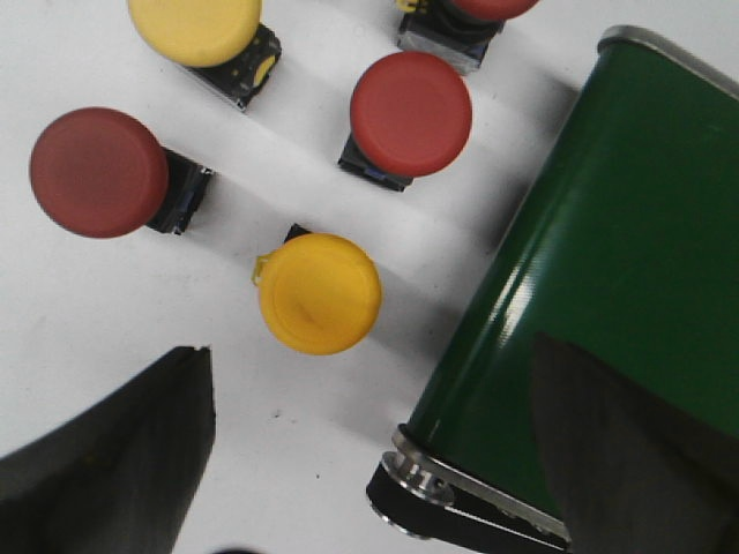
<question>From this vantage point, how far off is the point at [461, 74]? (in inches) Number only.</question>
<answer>9.8</answer>
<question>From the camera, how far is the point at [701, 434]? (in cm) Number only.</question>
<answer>7.8</answer>
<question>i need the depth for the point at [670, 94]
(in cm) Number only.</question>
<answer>18.6</answer>
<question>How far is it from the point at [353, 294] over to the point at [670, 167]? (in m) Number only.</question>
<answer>0.111</answer>
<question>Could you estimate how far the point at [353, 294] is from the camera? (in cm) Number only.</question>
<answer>17.9</answer>
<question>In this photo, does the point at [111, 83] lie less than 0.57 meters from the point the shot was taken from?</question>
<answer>Yes</answer>
